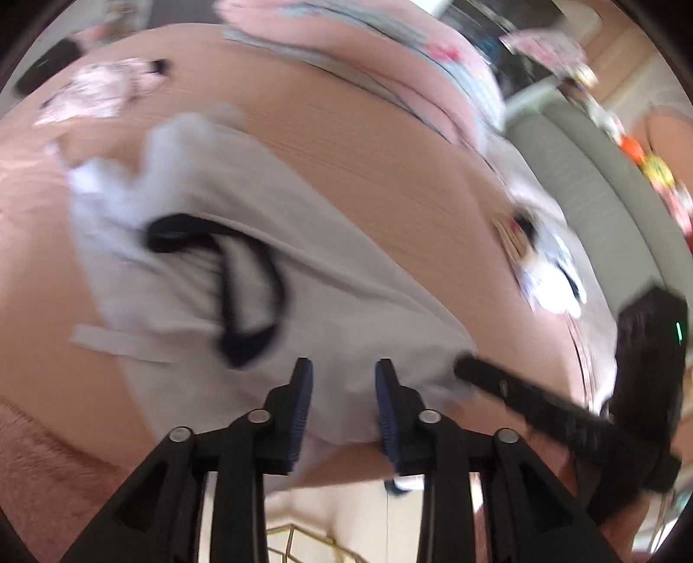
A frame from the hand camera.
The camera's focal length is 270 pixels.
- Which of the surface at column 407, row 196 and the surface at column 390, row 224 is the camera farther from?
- the surface at column 407, row 196
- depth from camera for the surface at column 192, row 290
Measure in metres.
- 0.176 meters
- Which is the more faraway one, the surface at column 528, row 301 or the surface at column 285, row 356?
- the surface at column 528, row 301
